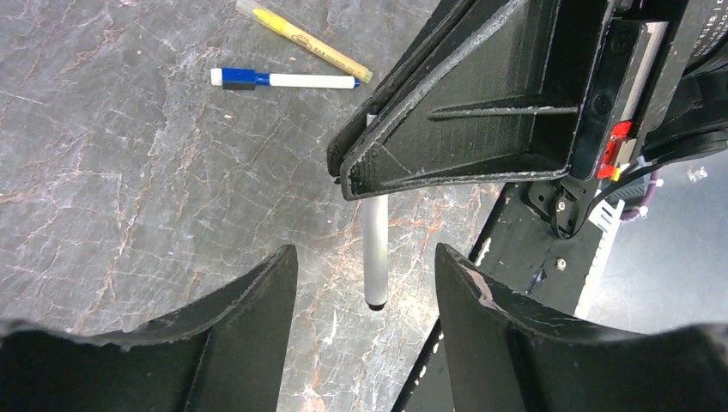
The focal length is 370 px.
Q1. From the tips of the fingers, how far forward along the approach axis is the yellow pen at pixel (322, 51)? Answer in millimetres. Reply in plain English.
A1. The along-axis distance from the fingertips to the yellow pen at pixel (322, 51) works out to 209 millimetres.

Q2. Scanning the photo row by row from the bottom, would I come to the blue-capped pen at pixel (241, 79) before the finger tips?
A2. No.

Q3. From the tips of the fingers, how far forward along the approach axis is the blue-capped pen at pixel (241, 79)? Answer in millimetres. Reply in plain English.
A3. The along-axis distance from the fingertips to the blue-capped pen at pixel (241, 79) works out to 164 millimetres.

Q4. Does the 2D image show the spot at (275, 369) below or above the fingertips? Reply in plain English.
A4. The spot at (275, 369) appears below the fingertips in the 2D image.

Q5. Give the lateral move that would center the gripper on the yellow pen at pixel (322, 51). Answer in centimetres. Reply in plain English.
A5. The off-center distance of the yellow pen at pixel (322, 51) from the gripper centerline is 3.5 centimetres to the left.

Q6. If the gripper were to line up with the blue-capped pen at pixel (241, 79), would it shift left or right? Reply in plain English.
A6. From the hand's current position, the blue-capped pen at pixel (241, 79) is to the left.

